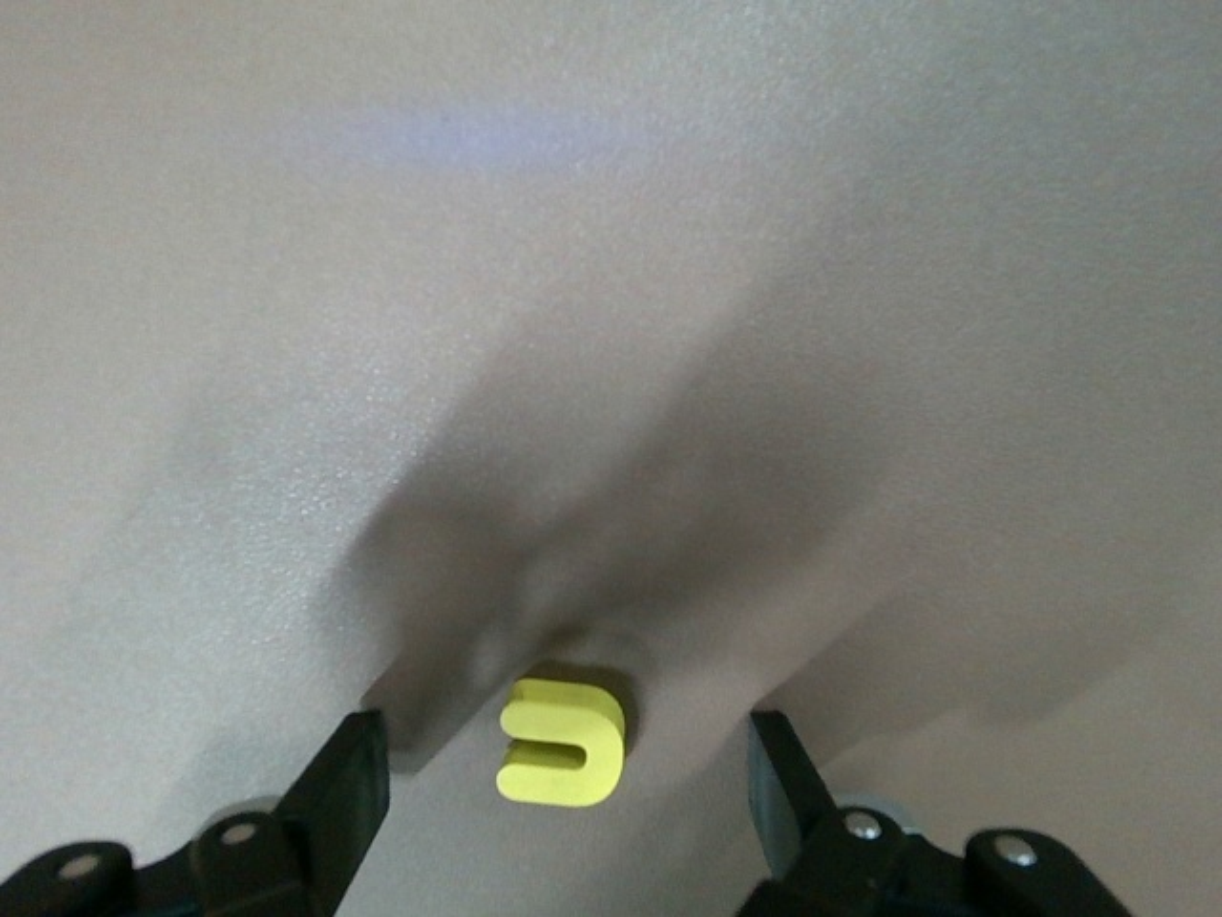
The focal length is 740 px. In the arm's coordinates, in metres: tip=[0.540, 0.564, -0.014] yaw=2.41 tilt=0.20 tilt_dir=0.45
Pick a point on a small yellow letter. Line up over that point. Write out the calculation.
Small yellow letter: pixel (562, 725)
Going straight down, the gripper lands at: (566, 730)
Gap right in the picture ≈ 0.002 m
Gap up in the picture ≈ 0.017 m
Picture right, in the arm's axes = (cos(yaw), sin(yaw)) = (cos(2.41), sin(2.41)) = (-0.744, 0.668)
Picture up, in the arm's axes = (-sin(yaw), cos(yaw)) = (-0.668, -0.744)
Move = gap right × picture right + gap up × picture up = 0.002 × (-0.744, 0.668) + 0.017 × (-0.668, -0.744) = (-0.013, -0.011) m
Target = tip + move = (0.540, 0.564) + (-0.013, -0.011) = (0.527, 0.553) m
Distance to move = √((-0.013)² + (-0.011)²) = 0.017 m
Lined up already (within 0.02 m)? 0.017 < 0.02, so yes
